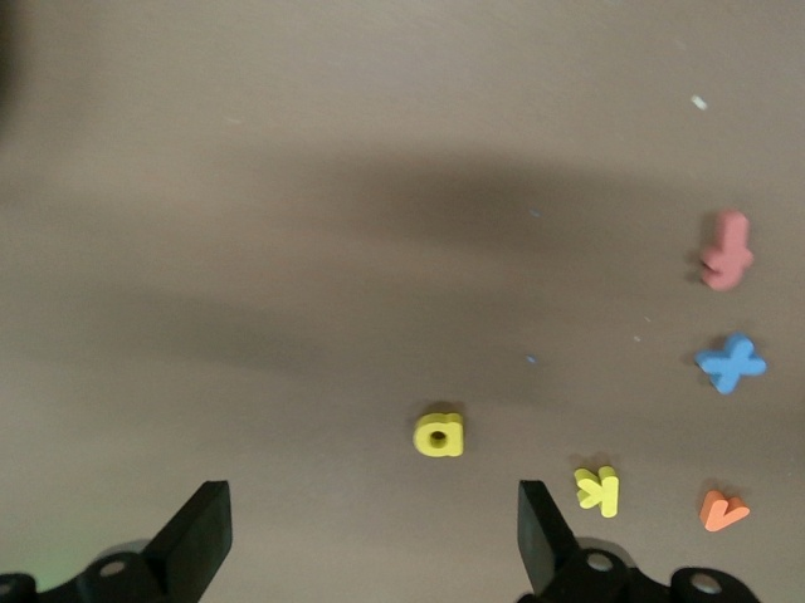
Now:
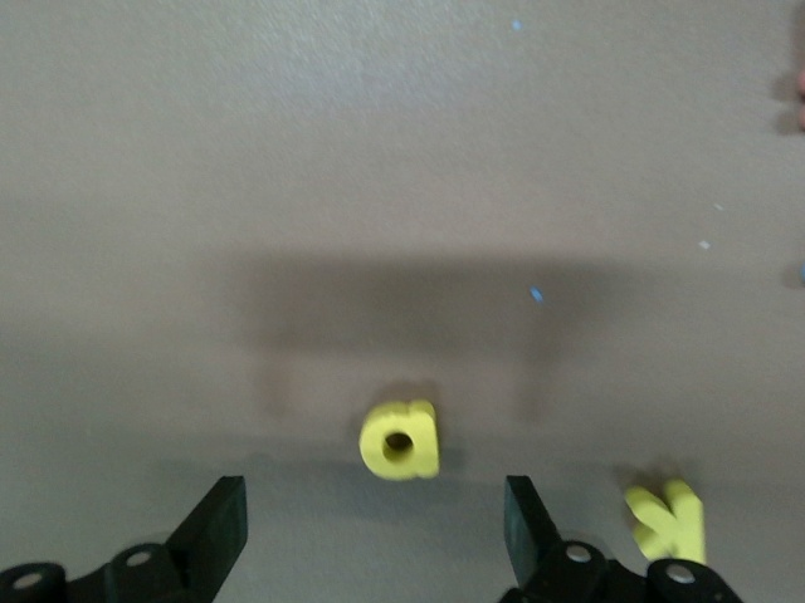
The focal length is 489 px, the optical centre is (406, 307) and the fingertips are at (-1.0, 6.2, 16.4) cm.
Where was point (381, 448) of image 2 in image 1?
[427, 440]
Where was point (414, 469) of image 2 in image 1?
[447, 452]
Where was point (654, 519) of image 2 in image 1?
[589, 487]
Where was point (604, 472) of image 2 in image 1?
[563, 458]
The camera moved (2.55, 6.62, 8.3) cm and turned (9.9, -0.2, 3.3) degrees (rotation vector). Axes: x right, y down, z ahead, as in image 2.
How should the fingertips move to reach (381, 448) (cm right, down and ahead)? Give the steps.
In image 1: (427, 440)
Lens distortion: small
Corrected for the turn = (427, 440) rotated by (-9.9, 0.2, -3.3) degrees = (441, 535)
Shift in y = 535 − 448 = 87 px
Pixels from centre = 535 − 307 = 228 px
Depth = (focal length × move down − pixels from centre × move ahead) ÷ shift = (489 × 6.62 − 228 × 8.3) ÷ 87 = (3237.18 − 1892.4) ÷ 87 = 1344.78 ÷ 87 = 15.5 cm
Right of the camera = (x − centre x) × depth ÷ focal length = (381 − 406) × 15.5 ÷ 489 = -0.8 cm
Down from the camera = (y − centre y) × depth ÷ focal length = (448 − 307) × 15.5 ÷ 489 = 4.5 cm
From the fingertips = (right, down, depth) − fingertips = (-0.8, 4.5, 15.5) − (-1.0, 6.2, 16.4) = (0.2, -1.7, -0.9) cm
Between the fingers? maybe
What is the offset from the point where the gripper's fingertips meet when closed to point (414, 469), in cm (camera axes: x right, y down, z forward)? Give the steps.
In image 1: (447, 452)
Lens distortion: small
Corrected for the turn = (447, 452) rotated by (-9.9, 0.2, -3.3) degrees = (463, 547)
Shift in y = 547 − 469 = 78 px
Pixels from centre = 547 − 307 = 240 px
Depth = (focal length × move down − pixels from centre × move ahead) ÷ shift = (489 × 6.62 − 240 × 8.3) ÷ 78 = (3237.18 − 1992) ÷ 78 = 1245.18 ÷ 78 = 16.0 cm
Right of the camera = (x − centre x) × depth ÷ focal length = (414 − 406) × 16.0 ÷ 489 = 0.3 cm
Down from the camera = (y − centre y) × depth ÷ focal length = (469 − 307) × 16.0 ÷ 489 = 5.3 cm
From the fingertips = (right, down, depth) − fingertips = (0.3, 5.3, 16.0) − (-1.0, 6.2, 16.4) = (1.3, -0.9, -0.4) cm
Between the fingers? yes
